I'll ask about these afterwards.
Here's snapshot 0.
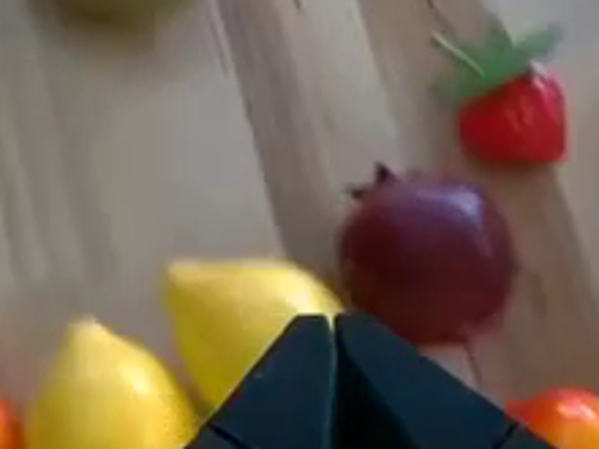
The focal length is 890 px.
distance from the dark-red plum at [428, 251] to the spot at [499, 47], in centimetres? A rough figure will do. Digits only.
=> 7
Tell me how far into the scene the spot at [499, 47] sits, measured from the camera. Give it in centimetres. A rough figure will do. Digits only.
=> 26
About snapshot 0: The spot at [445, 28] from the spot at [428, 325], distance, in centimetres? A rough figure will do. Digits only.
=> 11
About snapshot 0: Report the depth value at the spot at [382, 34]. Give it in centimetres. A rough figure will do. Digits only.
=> 28
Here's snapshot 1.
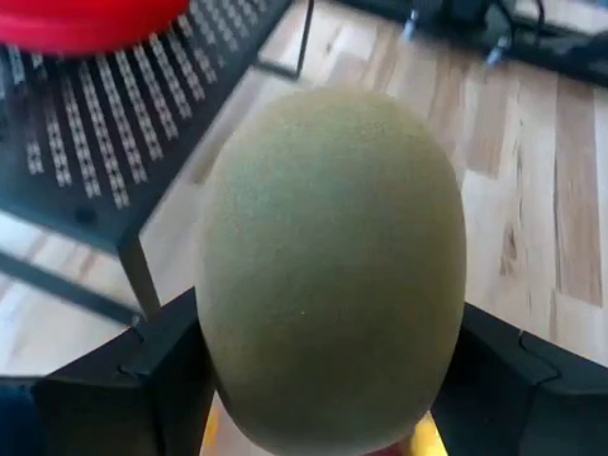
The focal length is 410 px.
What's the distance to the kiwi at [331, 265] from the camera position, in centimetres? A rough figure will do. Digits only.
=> 7
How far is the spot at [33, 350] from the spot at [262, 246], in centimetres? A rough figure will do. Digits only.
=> 29
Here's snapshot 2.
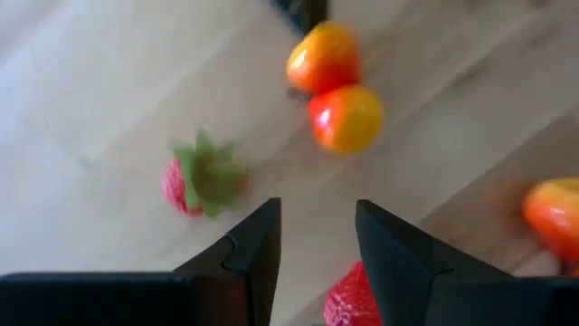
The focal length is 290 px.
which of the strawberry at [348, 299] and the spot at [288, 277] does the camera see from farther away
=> spot at [288, 277]
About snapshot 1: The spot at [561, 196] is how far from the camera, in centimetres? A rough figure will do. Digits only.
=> 42
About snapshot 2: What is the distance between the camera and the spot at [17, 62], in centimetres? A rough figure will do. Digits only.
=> 17
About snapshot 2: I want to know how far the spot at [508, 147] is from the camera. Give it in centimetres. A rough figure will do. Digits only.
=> 14
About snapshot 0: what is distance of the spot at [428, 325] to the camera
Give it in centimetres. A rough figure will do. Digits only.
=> 23
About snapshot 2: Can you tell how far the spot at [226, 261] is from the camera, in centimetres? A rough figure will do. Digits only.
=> 6
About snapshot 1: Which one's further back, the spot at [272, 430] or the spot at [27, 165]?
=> spot at [27, 165]
